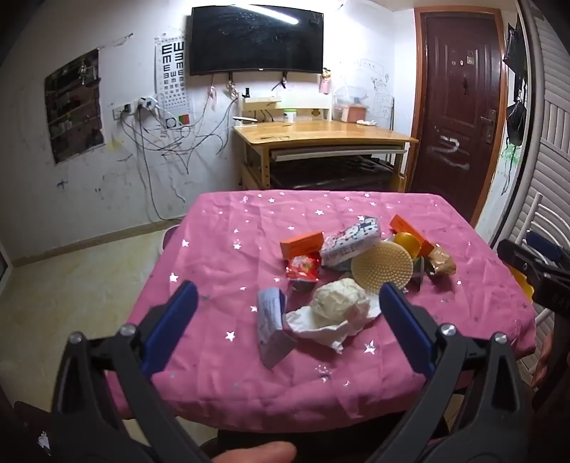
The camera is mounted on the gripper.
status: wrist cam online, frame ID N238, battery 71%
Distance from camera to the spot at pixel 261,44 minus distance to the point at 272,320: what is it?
0.945 metres
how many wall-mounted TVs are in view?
Just one
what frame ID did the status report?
N238
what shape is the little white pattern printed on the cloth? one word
Star
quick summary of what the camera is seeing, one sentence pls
A room with assorted small items piled on a pink star-patterned tablecloth, with a wooden desk, a wall-mounted screen and a dark door behind, and black gripper fingers in the foreground.
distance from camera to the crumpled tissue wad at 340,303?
0.177 metres
